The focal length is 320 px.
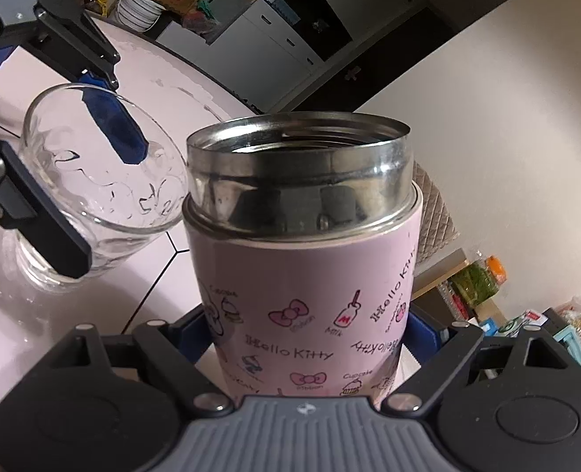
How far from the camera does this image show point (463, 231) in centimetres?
116.1

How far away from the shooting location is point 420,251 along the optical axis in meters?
1.123

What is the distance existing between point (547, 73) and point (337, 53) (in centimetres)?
213.0

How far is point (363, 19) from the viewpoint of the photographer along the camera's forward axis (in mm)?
2413

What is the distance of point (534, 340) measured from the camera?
7.1cm

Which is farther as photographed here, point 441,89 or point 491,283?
point 441,89

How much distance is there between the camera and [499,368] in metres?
0.079

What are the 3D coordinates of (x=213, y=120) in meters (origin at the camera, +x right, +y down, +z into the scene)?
(-0.113, -0.166, 0.451)

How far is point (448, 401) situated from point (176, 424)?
0.172 ft

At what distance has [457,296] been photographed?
3.073 ft

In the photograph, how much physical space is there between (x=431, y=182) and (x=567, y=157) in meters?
0.628

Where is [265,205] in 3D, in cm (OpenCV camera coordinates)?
(-0.5, -0.6, 7.0)

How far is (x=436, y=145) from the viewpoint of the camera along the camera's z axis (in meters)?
1.199

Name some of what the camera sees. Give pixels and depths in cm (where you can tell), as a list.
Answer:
- cup (99, 191)
- pink Hello Kitty steel bottle (306, 285): 7.4 cm

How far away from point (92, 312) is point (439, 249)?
113.8 centimetres

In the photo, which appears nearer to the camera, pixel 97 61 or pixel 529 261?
pixel 97 61

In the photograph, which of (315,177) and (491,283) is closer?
(315,177)

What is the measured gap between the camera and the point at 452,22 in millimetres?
2265
